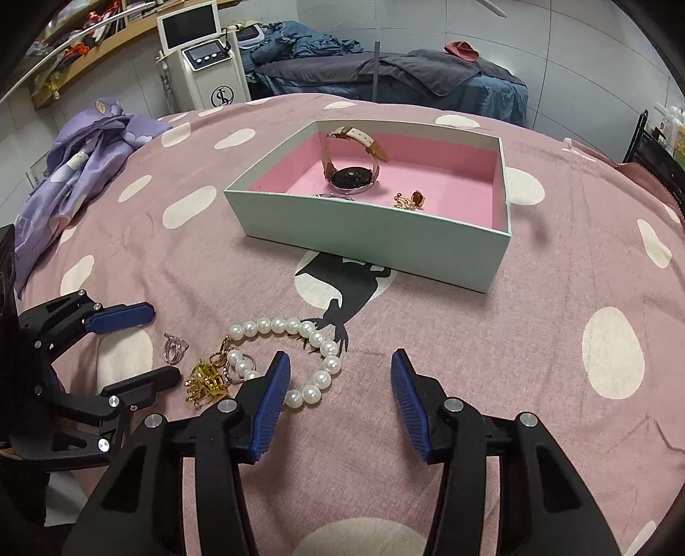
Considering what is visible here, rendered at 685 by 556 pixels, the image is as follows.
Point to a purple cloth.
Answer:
(81, 163)

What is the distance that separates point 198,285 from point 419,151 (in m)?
0.238

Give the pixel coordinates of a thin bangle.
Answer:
(332,196)

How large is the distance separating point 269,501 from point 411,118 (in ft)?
1.467

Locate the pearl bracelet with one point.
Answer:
[300,351]

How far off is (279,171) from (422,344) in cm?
19.8

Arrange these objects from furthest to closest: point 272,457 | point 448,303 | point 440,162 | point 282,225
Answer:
point 440,162 > point 282,225 > point 448,303 > point 272,457

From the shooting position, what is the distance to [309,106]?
0.399m

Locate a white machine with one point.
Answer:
[206,64]

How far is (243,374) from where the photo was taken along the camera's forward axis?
134mm

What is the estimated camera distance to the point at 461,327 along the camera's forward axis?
0.136 meters

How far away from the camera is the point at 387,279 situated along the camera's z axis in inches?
6.52

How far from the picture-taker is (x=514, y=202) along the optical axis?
19.2 cm

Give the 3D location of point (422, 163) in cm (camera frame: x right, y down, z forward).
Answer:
(8.3, -12.9, 24.1)

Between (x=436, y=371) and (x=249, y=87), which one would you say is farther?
(x=249, y=87)

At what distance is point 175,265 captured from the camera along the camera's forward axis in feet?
0.638

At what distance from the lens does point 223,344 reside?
14.8 cm

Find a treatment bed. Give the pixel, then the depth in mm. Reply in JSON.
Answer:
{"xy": [385, 73], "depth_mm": 616}

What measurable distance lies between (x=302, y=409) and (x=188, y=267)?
0.152m

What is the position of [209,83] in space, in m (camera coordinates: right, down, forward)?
(-0.681, -1.053, 0.912)

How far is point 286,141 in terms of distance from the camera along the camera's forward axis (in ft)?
0.725

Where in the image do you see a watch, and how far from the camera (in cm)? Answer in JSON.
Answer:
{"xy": [353, 165], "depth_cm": 26.0}

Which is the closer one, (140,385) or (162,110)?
(140,385)
